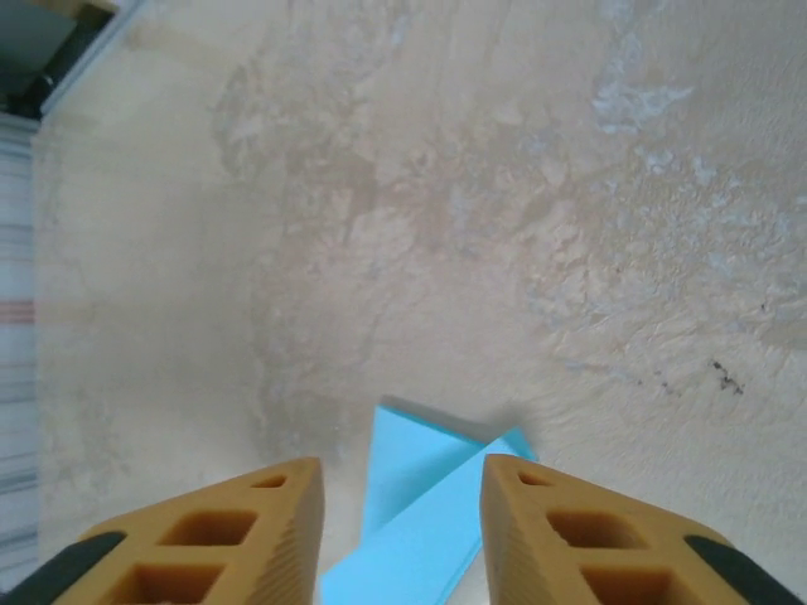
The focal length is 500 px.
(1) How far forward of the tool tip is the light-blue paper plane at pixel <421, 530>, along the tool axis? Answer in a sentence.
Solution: The along-axis distance from the fingertips to the light-blue paper plane at pixel <421, 530> works out to 0.084m.
